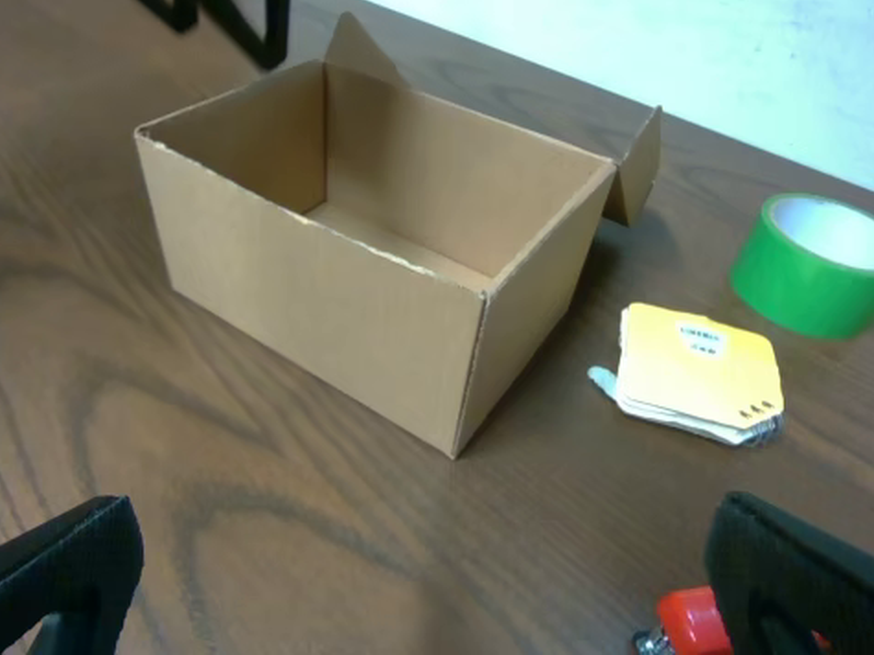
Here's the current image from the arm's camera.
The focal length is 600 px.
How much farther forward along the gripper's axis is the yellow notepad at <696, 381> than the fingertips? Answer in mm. 190 millimeters
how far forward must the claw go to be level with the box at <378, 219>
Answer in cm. 32.9 centimeters
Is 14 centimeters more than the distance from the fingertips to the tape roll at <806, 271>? nope
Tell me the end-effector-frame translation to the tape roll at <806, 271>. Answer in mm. 223 millimeters to the right, then 45 millimeters down, then 255 millimeters forward
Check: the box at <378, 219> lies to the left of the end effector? yep
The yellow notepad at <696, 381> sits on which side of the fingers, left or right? right
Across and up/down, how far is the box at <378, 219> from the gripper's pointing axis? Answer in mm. 31 millimeters to the left, then 35 millimeters down
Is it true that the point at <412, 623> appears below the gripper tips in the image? yep
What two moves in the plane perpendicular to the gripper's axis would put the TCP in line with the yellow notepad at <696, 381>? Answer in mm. 138 millimeters to the right, then 81 millimeters down
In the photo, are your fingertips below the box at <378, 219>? yep
